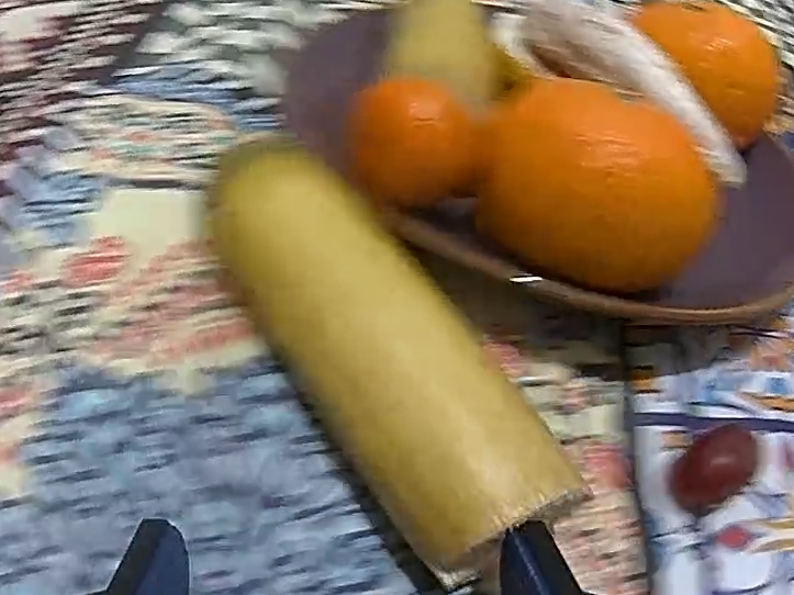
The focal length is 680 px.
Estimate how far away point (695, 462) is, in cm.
14.6
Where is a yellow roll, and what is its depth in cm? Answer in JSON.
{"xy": [449, 446], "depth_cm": 12.2}
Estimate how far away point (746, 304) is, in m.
0.153
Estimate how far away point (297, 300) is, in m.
0.140
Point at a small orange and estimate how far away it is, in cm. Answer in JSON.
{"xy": [717, 45], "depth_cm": 19.2}
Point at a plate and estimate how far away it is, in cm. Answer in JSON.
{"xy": [760, 253], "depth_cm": 18.3}
